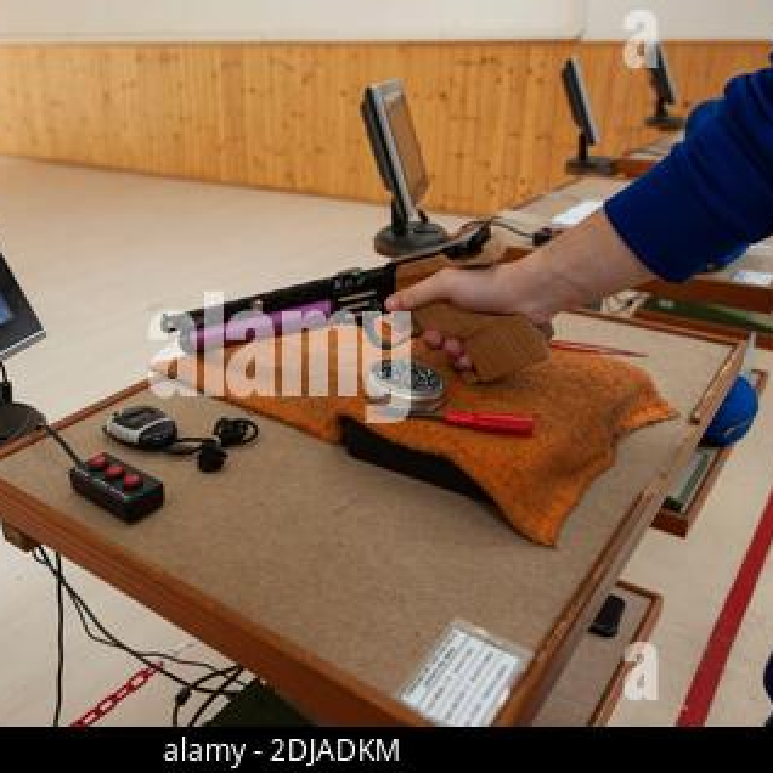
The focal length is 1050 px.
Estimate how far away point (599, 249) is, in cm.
90.2
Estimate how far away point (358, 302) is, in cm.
113.7
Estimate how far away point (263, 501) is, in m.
1.00
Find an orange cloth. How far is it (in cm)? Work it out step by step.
Location: (492, 460)
Edge pixels: (181, 377), (672, 416)
Size in the image = √((672 − 181)² + (416 − 377)²) = 493 px
True size ≈ 48.2 cm
Distance = focal length × true size / size in the image = 1050 × 48.2 / 493 = 102.7 cm
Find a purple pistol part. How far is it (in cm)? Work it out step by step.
Location: (249, 329)
Edge pixels: (195, 341), (331, 307)
Size in the image = √((331 − 195)² + (341 − 307)²) = 140 px
True size ≈ 16.3 cm
Distance = focal length × true size / size in the image = 1050 × 16.3 / 140 = 122.2 cm
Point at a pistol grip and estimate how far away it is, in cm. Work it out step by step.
Location: (487, 339)
Edge pixels: (412, 312), (545, 358)
Size in the image = √((545 − 412)² + (358 − 312)²) = 141 px
True size ≈ 14.2 cm
Distance = focal length × true size / size in the image = 1050 × 14.2 / 141 = 105.7 cm
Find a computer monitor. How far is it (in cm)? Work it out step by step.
Location: (399, 168)
Edge pixels: (385, 81), (414, 249)
Size in the image = √((414 − 385)² + (249 − 81)²) = 170 px
True size ≈ 31.9 cm
Distance = focal length × true size / size in the image = 1050 × 31.9 / 170 = 197.0 cm
